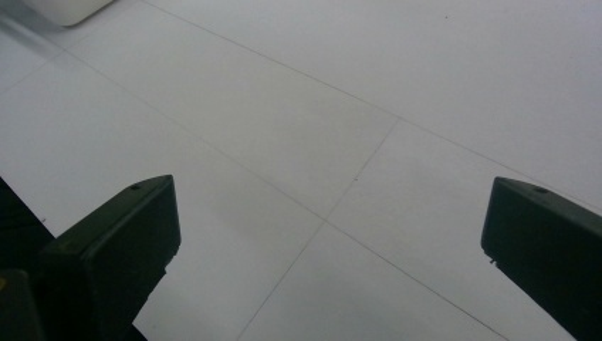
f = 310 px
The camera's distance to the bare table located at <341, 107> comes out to 22.9 centimetres.
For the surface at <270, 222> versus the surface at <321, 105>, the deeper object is the surface at <321, 105>.
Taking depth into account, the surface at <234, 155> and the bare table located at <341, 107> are 8.5 centimetres apart.
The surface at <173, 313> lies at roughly 16.9 centimetres from the camera.
